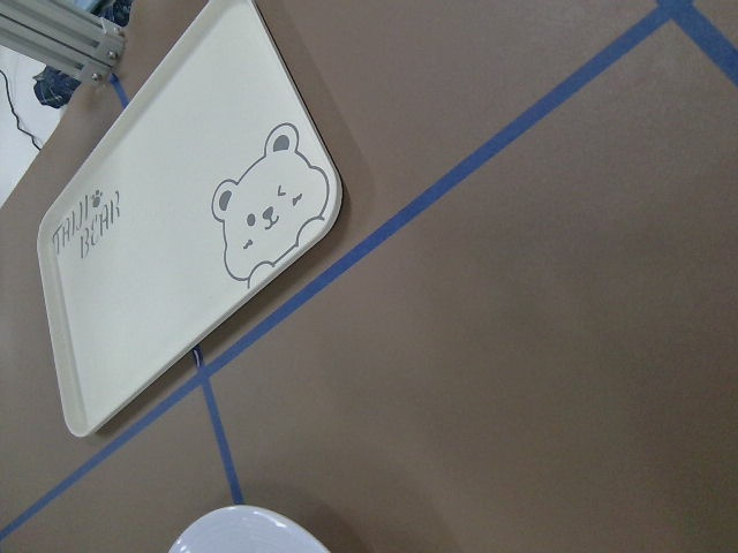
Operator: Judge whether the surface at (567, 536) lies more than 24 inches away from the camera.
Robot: no
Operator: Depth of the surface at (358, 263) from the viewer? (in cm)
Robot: 35.2 centimetres
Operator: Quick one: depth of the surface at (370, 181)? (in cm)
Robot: 35.5 centimetres
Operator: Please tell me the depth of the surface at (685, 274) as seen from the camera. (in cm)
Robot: 24.3 centimetres
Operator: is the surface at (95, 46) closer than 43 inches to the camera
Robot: yes
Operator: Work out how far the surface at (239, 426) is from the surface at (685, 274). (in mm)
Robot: 307 millimetres
